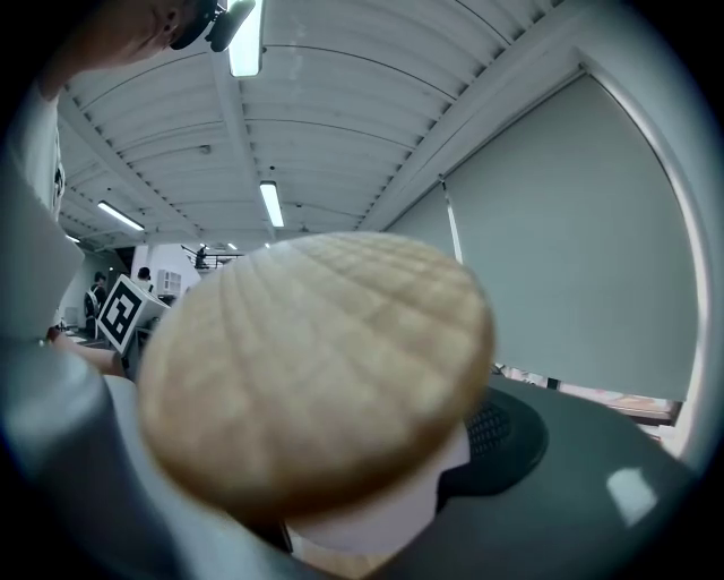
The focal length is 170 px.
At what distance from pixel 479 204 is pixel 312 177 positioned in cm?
209.4

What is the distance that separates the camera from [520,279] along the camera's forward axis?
98.3 centimetres

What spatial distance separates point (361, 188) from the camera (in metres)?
2.432

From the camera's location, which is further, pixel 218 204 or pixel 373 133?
pixel 218 204

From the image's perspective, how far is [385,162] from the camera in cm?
189.2

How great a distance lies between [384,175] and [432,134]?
2.938ft

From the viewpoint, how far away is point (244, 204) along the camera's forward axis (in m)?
2.498

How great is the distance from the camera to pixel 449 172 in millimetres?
1561

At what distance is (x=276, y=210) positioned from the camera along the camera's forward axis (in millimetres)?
2251

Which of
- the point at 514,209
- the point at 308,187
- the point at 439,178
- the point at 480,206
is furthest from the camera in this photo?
the point at 308,187

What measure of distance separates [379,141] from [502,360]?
2.455m

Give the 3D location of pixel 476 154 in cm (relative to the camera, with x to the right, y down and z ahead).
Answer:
(107.6, -124.9, 119.8)

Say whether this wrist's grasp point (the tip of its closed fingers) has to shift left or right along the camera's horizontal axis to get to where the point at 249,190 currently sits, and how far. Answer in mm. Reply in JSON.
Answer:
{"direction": "left", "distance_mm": 1774}

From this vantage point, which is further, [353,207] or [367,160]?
[353,207]

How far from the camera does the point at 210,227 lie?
9.966 feet

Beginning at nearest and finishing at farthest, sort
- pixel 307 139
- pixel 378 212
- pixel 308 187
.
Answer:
pixel 307 139
pixel 308 187
pixel 378 212

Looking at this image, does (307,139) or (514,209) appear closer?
(514,209)

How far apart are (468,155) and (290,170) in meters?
2.125

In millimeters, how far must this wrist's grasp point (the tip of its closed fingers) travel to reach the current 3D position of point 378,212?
2952

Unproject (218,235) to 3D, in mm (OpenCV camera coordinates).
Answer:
(-3527, -1250, 3335)

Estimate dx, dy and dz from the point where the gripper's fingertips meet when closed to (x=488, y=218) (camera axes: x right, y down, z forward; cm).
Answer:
(108.3, -64.2, 111.6)

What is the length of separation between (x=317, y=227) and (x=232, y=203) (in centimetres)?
182.0

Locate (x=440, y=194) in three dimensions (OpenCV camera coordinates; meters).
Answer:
(0.904, -1.078, 1.757)

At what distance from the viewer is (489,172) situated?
1128 millimetres

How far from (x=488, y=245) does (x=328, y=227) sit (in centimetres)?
325.9

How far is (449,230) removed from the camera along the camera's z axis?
1677mm

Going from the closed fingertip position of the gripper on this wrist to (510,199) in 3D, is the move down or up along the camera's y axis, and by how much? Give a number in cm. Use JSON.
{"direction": "up", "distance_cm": 72.4}
